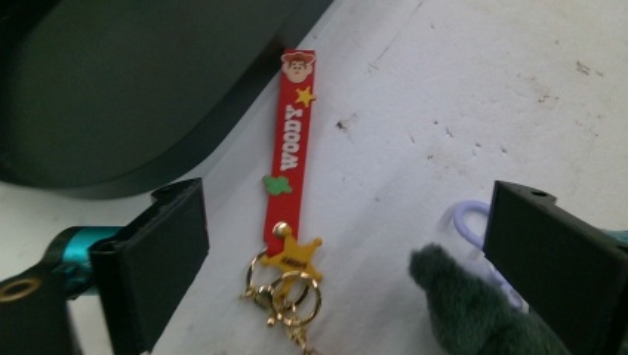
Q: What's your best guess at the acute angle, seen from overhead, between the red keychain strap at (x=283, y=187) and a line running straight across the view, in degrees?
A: 84°.
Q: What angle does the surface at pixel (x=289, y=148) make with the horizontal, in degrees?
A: 10°.
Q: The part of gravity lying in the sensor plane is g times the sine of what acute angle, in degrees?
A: 14°.
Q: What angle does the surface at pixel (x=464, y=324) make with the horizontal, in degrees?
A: 14°.
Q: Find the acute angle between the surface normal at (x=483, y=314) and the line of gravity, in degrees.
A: 9°.
